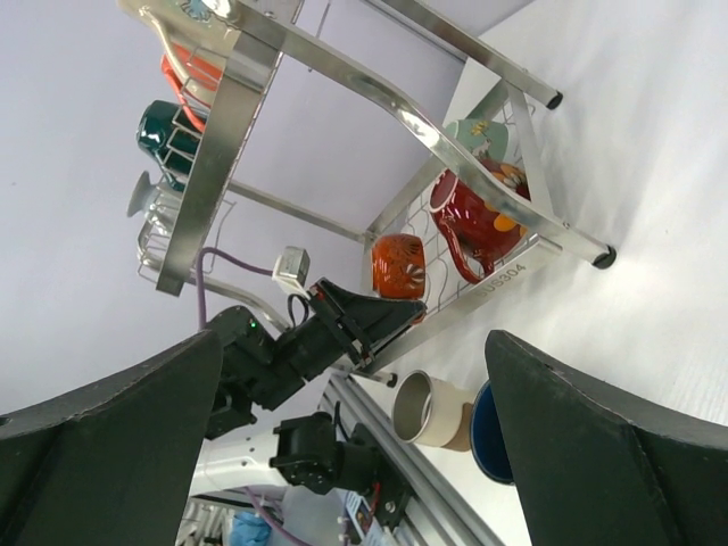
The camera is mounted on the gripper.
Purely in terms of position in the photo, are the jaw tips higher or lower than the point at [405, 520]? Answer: higher
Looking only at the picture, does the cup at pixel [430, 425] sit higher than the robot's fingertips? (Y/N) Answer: N
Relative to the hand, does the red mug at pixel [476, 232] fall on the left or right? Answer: right
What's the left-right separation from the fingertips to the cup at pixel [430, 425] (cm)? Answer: right by 7 cm
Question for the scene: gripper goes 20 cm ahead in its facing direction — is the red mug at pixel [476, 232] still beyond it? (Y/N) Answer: Y
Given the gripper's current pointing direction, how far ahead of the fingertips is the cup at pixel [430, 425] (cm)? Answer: approximately 9 cm
